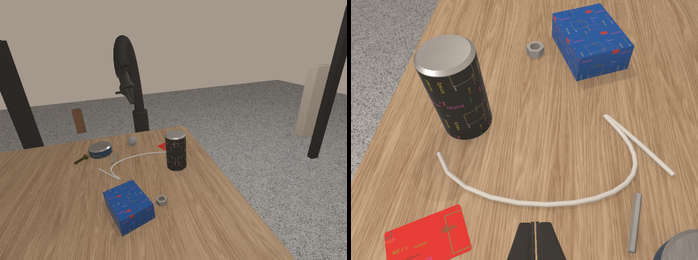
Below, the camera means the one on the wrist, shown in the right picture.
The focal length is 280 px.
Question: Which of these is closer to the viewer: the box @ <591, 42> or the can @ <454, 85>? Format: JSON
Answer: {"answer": "can"}

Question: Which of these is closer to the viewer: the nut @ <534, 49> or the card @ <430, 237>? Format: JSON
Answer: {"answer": "card"}

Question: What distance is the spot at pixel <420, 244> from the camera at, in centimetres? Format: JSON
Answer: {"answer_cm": 30.3}

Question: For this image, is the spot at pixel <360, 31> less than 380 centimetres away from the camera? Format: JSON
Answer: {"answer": true}

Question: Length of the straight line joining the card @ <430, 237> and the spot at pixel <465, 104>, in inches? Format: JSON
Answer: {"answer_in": 5.9}

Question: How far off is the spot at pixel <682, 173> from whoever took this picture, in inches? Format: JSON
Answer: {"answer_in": 13.1}

